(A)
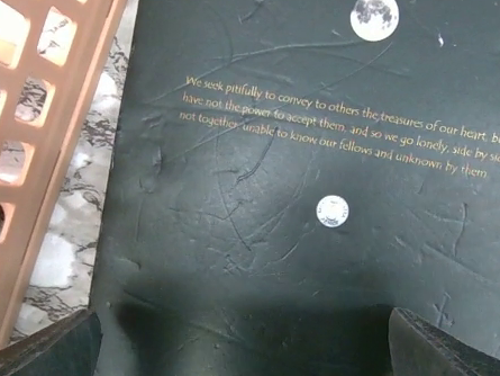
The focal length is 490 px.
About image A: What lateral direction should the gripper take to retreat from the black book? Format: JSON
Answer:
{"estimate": "left"}
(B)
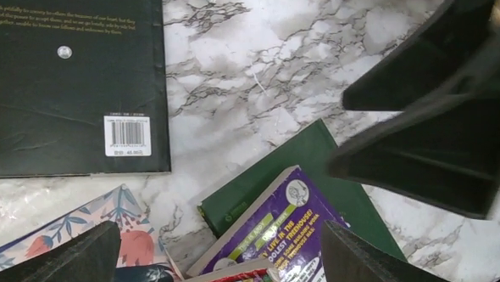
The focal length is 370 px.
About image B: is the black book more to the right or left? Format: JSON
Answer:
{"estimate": "left"}
